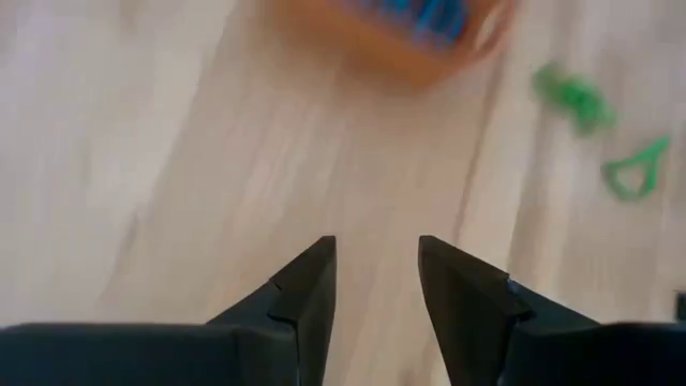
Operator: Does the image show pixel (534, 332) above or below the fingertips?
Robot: below
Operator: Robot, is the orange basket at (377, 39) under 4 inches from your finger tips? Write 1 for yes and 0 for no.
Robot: 0
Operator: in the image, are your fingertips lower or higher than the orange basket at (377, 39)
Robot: lower
